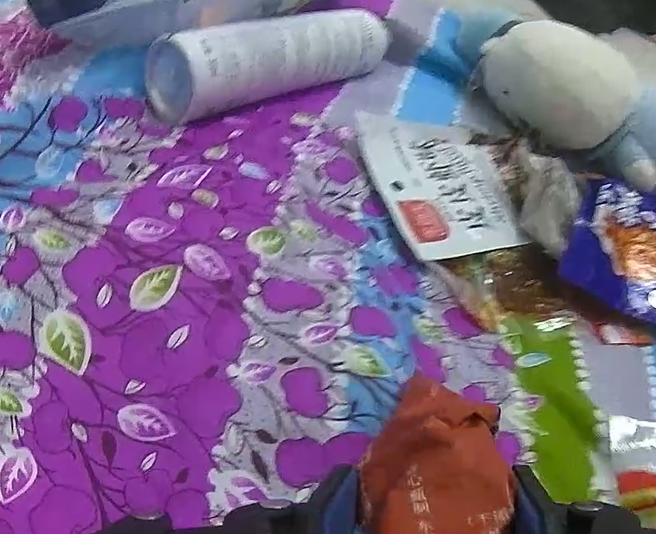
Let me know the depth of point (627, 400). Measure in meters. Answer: I'd say 0.291 meters.
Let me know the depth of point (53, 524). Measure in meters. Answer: I'd say 0.170 meters.
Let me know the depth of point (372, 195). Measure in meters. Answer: I'd say 0.360 meters.
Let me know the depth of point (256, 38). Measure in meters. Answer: I'd say 0.366 meters.
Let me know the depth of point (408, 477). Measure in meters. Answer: I'd say 0.135 meters.
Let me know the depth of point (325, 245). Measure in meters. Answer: I'd say 0.299 meters.
